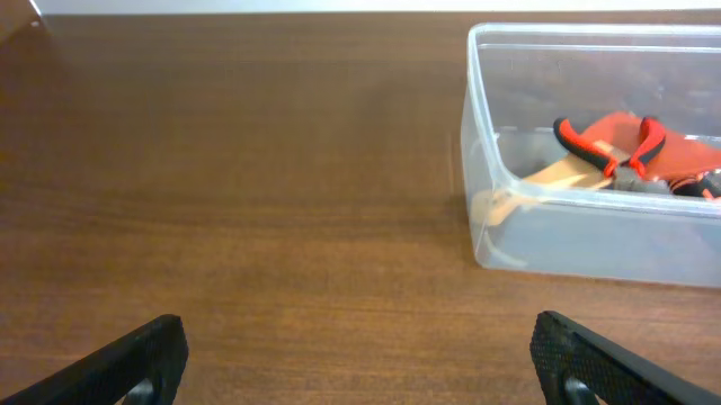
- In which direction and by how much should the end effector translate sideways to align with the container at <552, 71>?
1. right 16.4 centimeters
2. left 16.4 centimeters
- 1
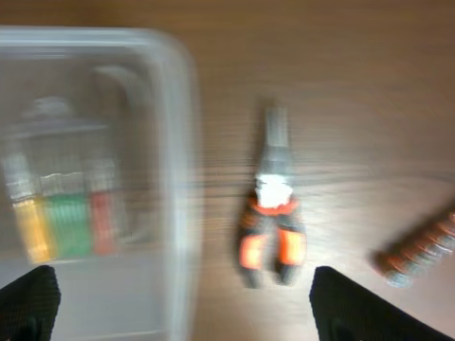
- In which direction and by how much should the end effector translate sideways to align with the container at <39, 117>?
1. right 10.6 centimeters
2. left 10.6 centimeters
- 2
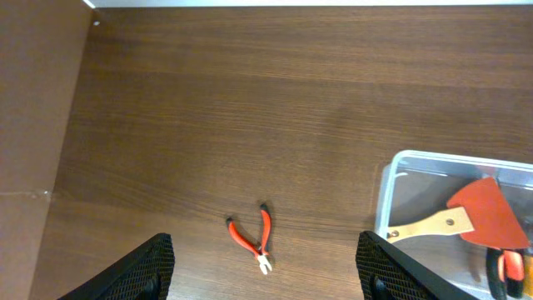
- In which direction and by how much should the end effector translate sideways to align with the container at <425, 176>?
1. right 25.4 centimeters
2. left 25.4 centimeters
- 1
